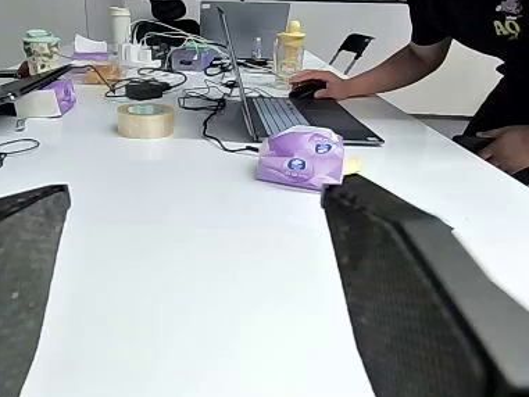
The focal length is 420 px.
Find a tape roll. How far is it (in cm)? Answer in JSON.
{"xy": [145, 120], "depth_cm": 75.7}
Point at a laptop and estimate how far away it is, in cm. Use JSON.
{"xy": [281, 100], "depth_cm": 99.9}
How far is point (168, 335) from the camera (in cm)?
33.5
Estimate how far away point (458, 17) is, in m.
0.839
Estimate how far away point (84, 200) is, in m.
0.544
